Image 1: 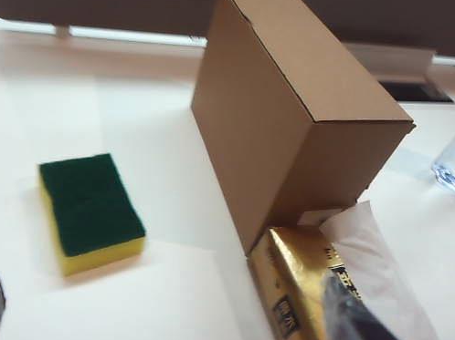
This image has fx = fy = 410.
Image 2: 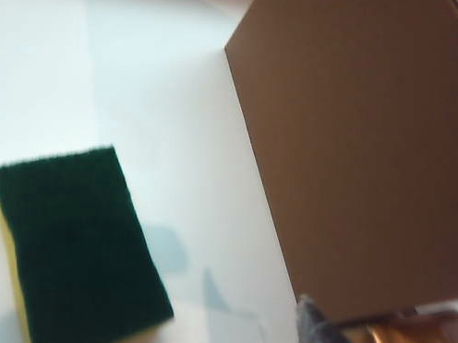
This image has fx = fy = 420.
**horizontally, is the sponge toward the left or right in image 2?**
left

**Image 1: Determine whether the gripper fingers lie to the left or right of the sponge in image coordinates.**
right

